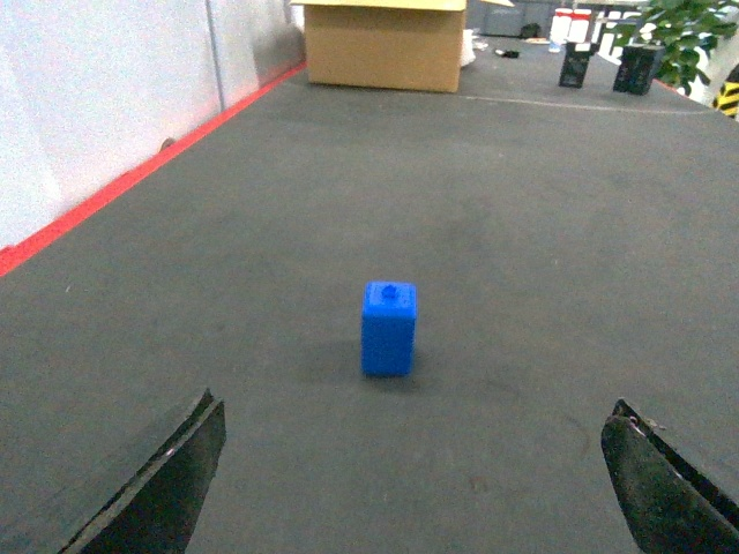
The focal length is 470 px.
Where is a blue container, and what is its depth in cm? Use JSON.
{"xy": [388, 311], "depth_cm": 38.2}
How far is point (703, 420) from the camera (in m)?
0.387
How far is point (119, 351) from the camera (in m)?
0.435
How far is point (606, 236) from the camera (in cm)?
66.2
